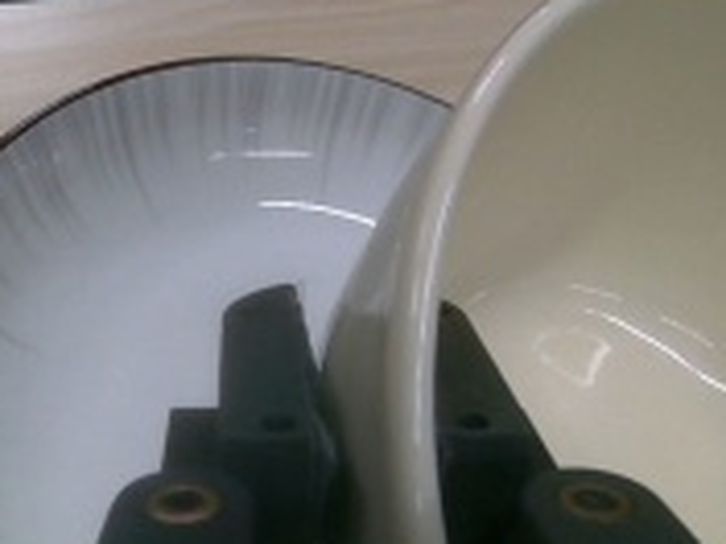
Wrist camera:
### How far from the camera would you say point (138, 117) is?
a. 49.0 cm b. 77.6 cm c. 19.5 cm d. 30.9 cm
c. 19.5 cm

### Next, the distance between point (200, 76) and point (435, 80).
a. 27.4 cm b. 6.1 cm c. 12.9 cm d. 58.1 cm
c. 12.9 cm

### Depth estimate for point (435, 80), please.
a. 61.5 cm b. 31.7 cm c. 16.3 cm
b. 31.7 cm

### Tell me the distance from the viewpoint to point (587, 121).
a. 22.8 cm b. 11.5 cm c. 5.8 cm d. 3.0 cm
b. 11.5 cm

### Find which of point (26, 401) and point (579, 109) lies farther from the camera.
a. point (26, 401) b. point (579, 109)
a. point (26, 401)

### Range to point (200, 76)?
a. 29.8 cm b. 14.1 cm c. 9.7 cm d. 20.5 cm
d. 20.5 cm

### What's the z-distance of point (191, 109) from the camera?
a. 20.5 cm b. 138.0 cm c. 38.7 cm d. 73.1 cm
a. 20.5 cm

